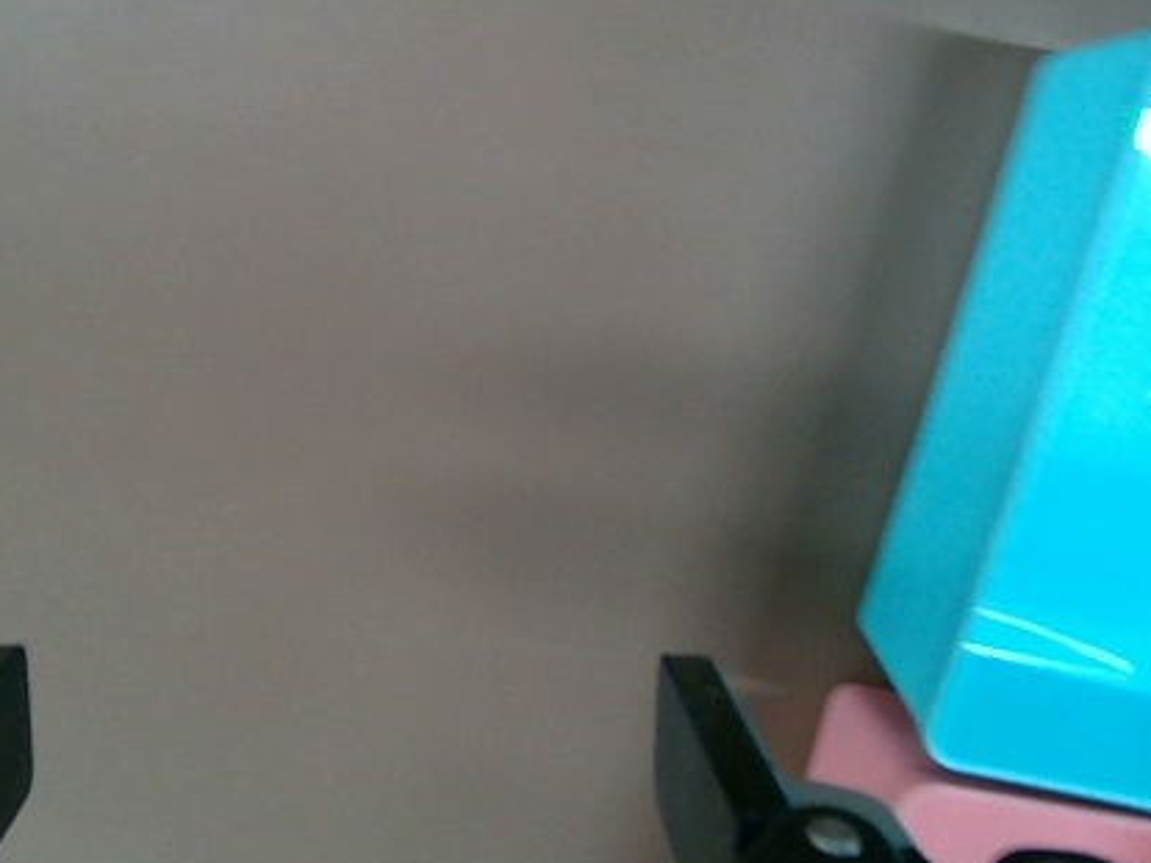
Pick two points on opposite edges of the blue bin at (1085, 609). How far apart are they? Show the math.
True span ≈ 31.0 cm
Opposite edges: (1081, 48), (1081, 795)
Apparent span = 795 - 48 = 747 px
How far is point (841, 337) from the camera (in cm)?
52.1
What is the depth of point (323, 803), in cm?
55.9
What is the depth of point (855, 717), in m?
0.519
